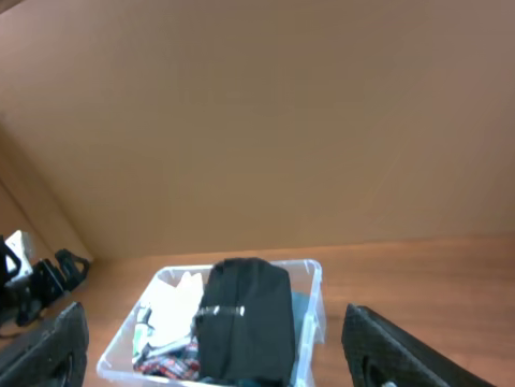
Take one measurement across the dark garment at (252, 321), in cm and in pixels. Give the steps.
True span ~ 17.3 cm
Edges: (195, 321), (293, 321)
Apparent span = 293 - 195 = 98 px
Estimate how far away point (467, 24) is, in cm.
54.5
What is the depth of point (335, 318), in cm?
69.7
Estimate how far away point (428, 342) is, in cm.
58.8
